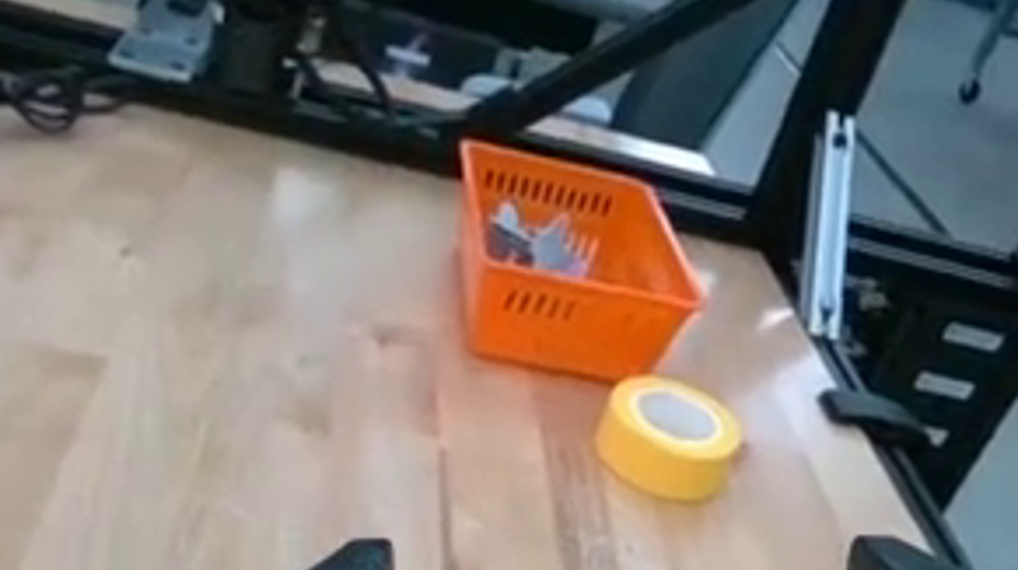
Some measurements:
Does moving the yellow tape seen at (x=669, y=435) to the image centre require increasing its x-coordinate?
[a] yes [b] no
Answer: [b] no
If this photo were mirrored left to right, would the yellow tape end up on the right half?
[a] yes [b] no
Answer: [b] no
